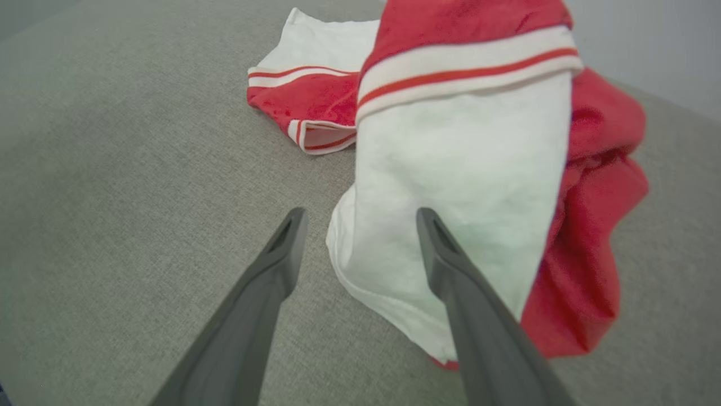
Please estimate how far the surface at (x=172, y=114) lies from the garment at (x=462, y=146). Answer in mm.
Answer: About 227 millimetres apart.
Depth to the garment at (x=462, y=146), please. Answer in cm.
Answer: It's about 9 centimetres away.
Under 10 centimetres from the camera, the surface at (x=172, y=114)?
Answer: no
